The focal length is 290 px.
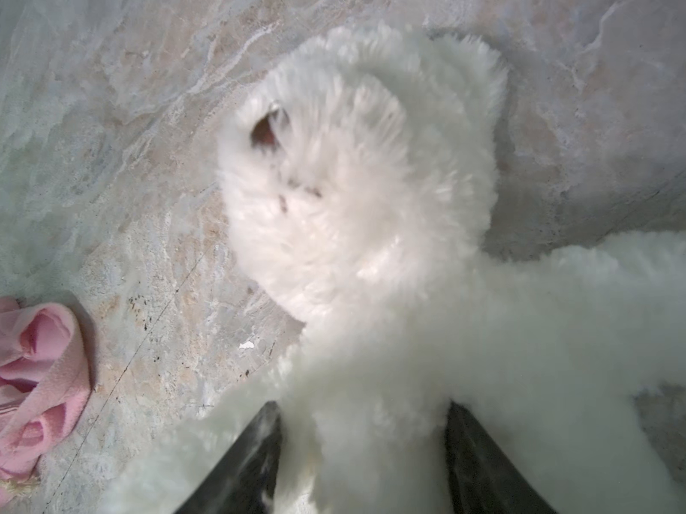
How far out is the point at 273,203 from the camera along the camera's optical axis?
9.2cm

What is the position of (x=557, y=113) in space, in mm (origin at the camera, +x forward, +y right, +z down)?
(141, 110, -69)

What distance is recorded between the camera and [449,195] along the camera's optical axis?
3.73 inches

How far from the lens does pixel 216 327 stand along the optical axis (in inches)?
8.07

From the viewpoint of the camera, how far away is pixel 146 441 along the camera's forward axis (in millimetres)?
214

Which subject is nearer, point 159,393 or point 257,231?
point 257,231

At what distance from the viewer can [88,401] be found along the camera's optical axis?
244mm

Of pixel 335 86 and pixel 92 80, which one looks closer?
pixel 335 86

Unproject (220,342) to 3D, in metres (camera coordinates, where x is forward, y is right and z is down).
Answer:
(0.202, -0.082, 0.054)

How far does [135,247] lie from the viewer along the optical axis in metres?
0.249

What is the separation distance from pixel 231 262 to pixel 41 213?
0.820 feet

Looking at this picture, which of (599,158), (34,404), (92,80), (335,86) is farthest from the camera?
(92,80)

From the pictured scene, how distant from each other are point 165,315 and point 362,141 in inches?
8.25

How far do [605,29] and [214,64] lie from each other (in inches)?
10.42

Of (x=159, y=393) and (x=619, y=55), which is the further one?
(x=159, y=393)

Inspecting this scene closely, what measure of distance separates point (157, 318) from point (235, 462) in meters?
0.195

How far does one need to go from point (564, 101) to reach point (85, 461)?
0.390 m

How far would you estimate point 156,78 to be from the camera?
0.271 meters

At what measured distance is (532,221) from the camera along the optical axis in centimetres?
13.9

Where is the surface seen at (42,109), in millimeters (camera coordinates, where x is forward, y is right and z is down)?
(340, -330, -153)

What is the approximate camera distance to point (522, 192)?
0.142 m

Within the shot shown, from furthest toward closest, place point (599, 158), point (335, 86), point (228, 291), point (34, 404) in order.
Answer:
point (34, 404) → point (228, 291) → point (599, 158) → point (335, 86)

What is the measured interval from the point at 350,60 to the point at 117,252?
10.11 inches
